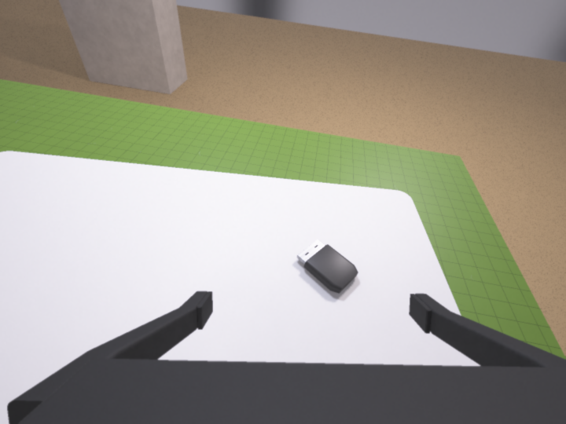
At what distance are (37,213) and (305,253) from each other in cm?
23.2

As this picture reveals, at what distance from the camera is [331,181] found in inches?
12.19

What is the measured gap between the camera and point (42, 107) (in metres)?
0.364

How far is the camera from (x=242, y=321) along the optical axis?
0.621 ft

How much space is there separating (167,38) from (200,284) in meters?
2.083

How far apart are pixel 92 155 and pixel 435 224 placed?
0.368 m

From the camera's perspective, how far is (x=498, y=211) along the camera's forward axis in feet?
4.479

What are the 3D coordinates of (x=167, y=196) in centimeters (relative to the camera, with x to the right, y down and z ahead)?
(-11.1, -1.5, 26.8)

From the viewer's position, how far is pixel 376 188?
1.005 feet

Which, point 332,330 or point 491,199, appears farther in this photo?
point 491,199

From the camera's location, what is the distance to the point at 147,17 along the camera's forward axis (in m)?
1.631

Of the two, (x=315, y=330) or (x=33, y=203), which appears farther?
(x=33, y=203)

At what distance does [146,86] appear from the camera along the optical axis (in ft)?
6.333

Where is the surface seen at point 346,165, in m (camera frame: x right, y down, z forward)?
(0.076, -0.056, 0.335)

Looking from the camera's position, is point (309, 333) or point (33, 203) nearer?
point (309, 333)

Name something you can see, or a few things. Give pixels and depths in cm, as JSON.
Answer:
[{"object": "plug", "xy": [328, 266], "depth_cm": 21.7}]

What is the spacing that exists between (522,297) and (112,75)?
7.871 ft

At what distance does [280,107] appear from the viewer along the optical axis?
6.436ft
